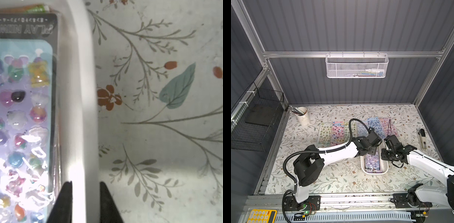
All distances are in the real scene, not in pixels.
Between the point at 216,178 and the point at 181,41, the distance is 3.8 inches.
Straight-line distance, the point at 179,196 to the point at 141,98: 2.9 inches.
As the crow flies, the point at 214,138 to the point at 215,114 is 0.6 inches.
The estimated depth of the point at 141,98 from the camera is 5.0 inches.
Relative to the camera, the point at 131,148 sits at a depth of 5.3 inches.
The scene depth at the point at 214,138 is 5.2 inches.
In camera coordinates, the point at 181,41 has a depth of 4.8 inches.
